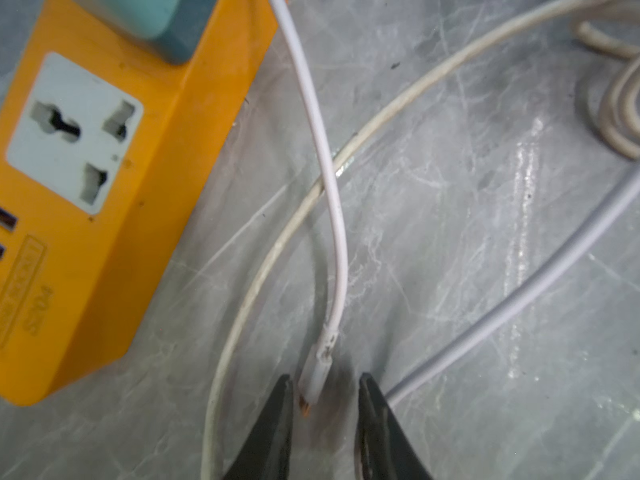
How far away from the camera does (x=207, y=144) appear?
3.86 inches

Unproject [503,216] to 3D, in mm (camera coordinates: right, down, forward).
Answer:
(66, -8, 95)

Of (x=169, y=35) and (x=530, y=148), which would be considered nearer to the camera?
(x=169, y=35)

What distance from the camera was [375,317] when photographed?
0.336 feet

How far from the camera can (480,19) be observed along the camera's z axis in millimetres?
93

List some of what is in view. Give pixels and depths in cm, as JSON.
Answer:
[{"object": "orange power strip", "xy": [77, 257], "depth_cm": 8.2}, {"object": "charging plug", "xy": [316, 375], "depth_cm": 9.9}]

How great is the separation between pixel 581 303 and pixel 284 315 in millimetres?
109

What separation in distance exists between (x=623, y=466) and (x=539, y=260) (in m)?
0.075

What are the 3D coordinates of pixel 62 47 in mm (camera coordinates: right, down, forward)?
(-74, -52, 79)

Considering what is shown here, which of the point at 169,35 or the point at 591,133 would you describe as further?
the point at 591,133

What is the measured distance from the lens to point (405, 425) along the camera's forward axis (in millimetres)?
103

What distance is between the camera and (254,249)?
0.107 m

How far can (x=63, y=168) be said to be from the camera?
81 mm

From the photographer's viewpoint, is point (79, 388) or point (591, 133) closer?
point (591, 133)

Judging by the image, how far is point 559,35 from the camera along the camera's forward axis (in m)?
0.091

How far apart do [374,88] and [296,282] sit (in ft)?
0.245

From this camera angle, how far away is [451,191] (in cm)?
9.7

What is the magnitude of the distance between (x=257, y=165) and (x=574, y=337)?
131 millimetres
